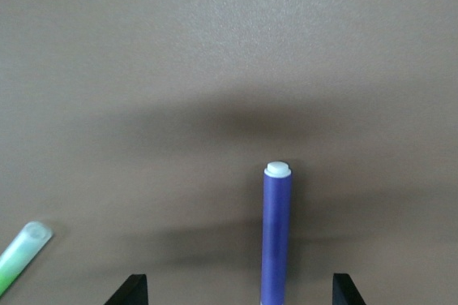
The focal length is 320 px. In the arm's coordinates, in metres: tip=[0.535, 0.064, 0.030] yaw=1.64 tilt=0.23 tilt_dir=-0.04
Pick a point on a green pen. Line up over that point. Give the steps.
Green pen: at (35, 235)
Where the gripper would land: (245, 242)
Gap right in the picture ≈ -0.132 m
Gap up in the picture ≈ 0.008 m
Picture right, in the arm's axes = (cos(yaw), sin(yaw)) = (cos(1.64), sin(1.64)) = (-0.069, 0.998)
Picture up, in the arm's axes = (-sin(yaw), cos(yaw)) = (-0.998, -0.069)
Move = gap right × picture right + gap up × picture up = -0.132 × (-0.069, 0.998) + 0.008 × (-0.998, -0.069) = (0.001, -0.132) m
New position = tip + move = (0.535, 0.064) + (0.001, -0.132) = (0.536, -0.068) m
Length of the move = √(0.001² + (-0.132)²) = 0.132 m
Lined up before moving (within 0.02 m)? 0.132 ≥ 0.02, so no
